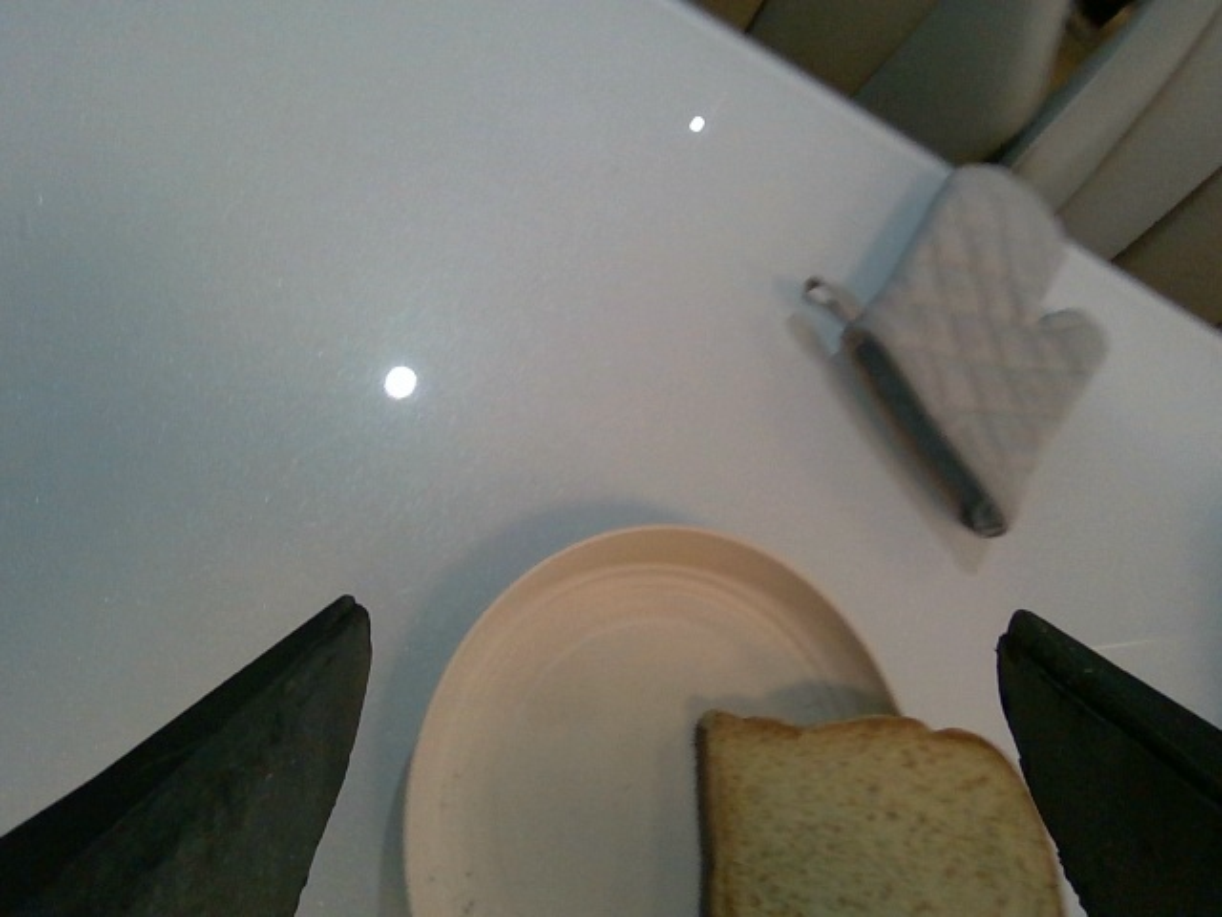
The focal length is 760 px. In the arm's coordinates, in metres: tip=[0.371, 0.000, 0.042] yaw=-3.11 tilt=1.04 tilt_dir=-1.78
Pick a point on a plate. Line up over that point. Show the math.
Plate: at (573, 688)
Where the gripper would land: (418, 760)
Gap right in the image ~ 0.061 m
Gap up in the image ~ 0.032 m
Image right, in the arm's axes = (cos(yaw), sin(yaw)) = (cos(-3.11), sin(-3.11)) = (-1.000, -0.032)
Image up, in the arm's axes = (-sin(yaw), cos(yaw)) = (0.032, -1.000)
Move = gap right * image right + gap up * image up = 0.061 * (-1.000, -0.032) + 0.032 * (0.032, -1.000) = (-0.060, -0.034) m
New position = tip + move = (0.371, 0.000) + (-0.060, -0.034) = (0.311, -0.034) m
Length of the move = sqrt((-0.060)**2 + (-0.034)**2) = 0.069 m
Lined up before moving (within 0.02 m)? 0.069 >= 0.02, so no
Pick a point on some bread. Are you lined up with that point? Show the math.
Bread: at (871, 824)
Where the gripper would land: (418, 760)
Gap right in the image ~ 0.167 m
Gap up in the image ~ -0.016 m
Image right, in the arm's axes = (cos(yaw), sin(yaw)) = (cos(-3.11), sin(-3.11)) = (-1.000, -0.032)
Image up, in the arm's axes = (-sin(yaw), cos(yaw)) = (0.032, -1.000)
Move = gap right * image right + gap up * image up = 0.167 * (-1.000, -0.032) + (-0.016) * (0.032, -1.000) = (-0.168, 0.011) m
New position = tip + move = (0.371, 0.000) + (-0.168, 0.011) = (0.203, 0.011) m
Length of the move = sqrt((-0.168)**2 + 0.011**2) = 0.168 m
Lined up (within 0.02 m)? 0.168 >= 0.02, so no
